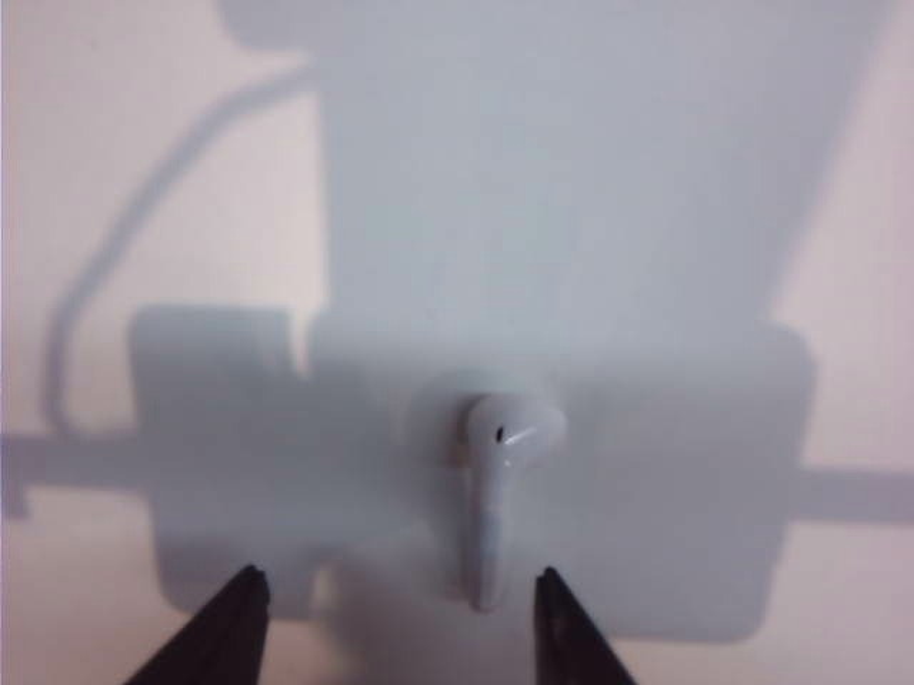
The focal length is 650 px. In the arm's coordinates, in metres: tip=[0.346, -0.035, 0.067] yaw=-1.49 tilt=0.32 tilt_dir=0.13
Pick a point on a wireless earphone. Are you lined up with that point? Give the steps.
Wireless earphone: pixel (493, 487)
Where the gripper would land: (425, 494)
Error right in the image ≈ 0.013 m
Error up in the image ≈ 0.003 m
Image right, in the arm's axes = (cos(yaw), sin(yaw)) = (cos(-1.49), sin(-1.49)) = (0.081, -0.997)
Image up, in the arm's axes = (-sin(yaw), cos(yaw)) = (0.997, 0.081)
Move = error right * image right + error up * image up = 0.013 * (0.081, -0.997) + 0.003 * (0.997, 0.081) = (0.004, -0.013) m
Target = tip + move = (0.346, -0.035) + (0.004, -0.013) = (0.350, -0.048) m
Distance to move = sqrt(0.004^2 + (-0.013)^2) = 0.014 m
Lined up (within 0.02 m)? 0.014 < 0.02, so yes
